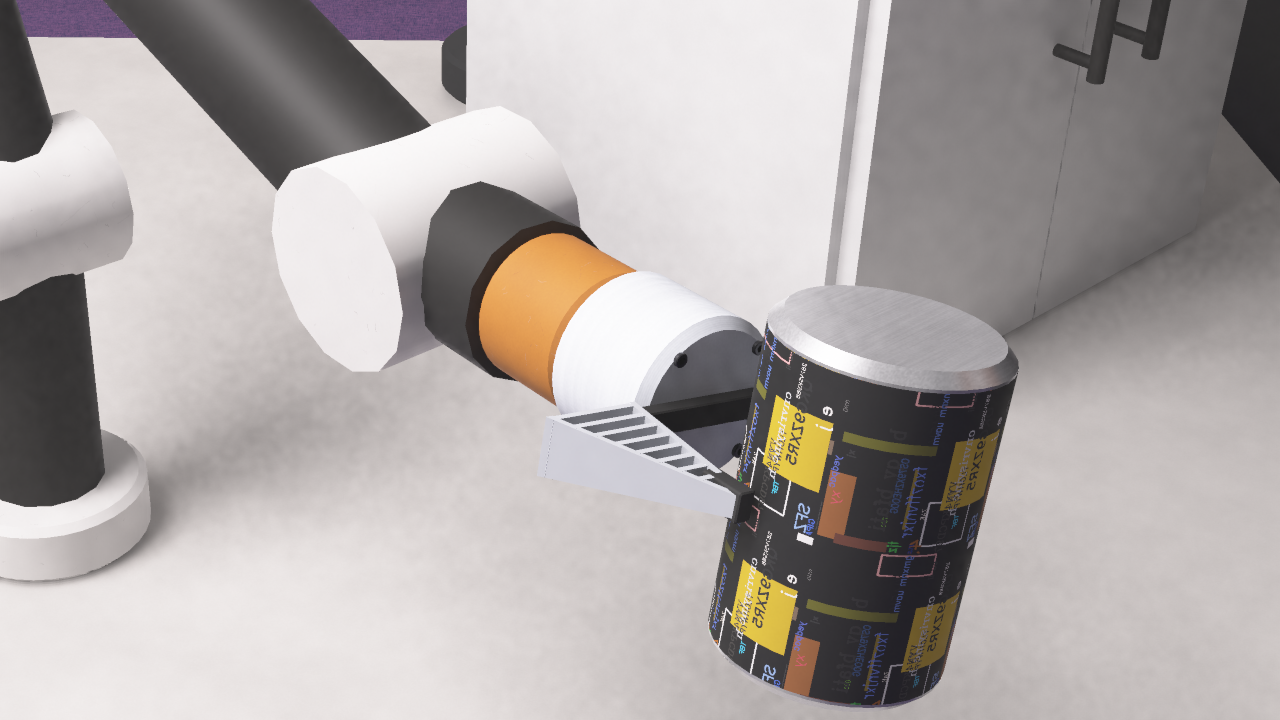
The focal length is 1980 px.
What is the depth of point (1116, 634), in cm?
105.0
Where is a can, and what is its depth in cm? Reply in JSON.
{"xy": [860, 495], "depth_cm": 55.5}
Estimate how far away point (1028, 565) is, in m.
1.098
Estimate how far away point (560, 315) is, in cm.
65.8
